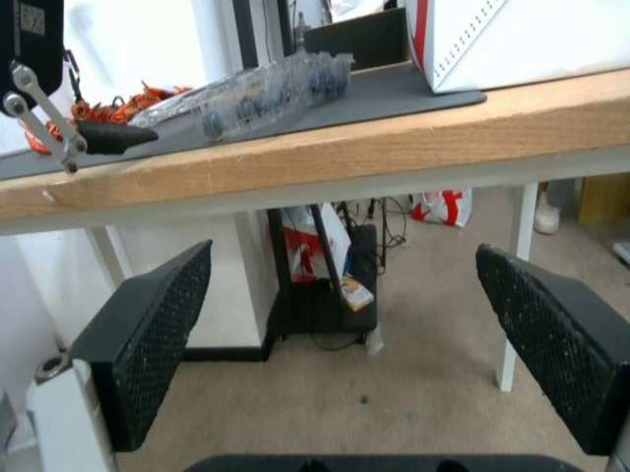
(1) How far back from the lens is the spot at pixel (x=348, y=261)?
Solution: About 1482 millimetres
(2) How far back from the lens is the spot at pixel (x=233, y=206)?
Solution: About 263 millimetres
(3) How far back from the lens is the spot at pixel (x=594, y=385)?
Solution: About 70 millimetres
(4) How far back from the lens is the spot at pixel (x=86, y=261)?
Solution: About 1266 millimetres
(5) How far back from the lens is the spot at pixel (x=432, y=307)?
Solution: About 1316 millimetres
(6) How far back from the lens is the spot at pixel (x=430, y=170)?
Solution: About 216 millimetres
